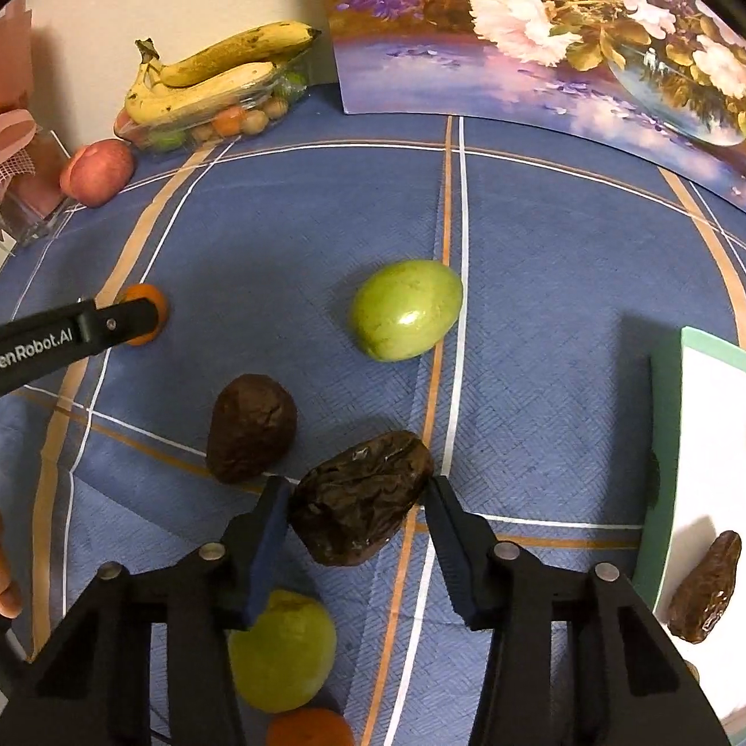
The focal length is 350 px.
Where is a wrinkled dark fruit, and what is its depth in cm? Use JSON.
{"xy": [351, 503], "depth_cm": 10.7}
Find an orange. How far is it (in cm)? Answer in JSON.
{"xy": [147, 291], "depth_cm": 16.7}
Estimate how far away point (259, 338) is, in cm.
16.4
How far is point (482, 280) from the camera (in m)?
0.154
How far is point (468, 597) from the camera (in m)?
0.067
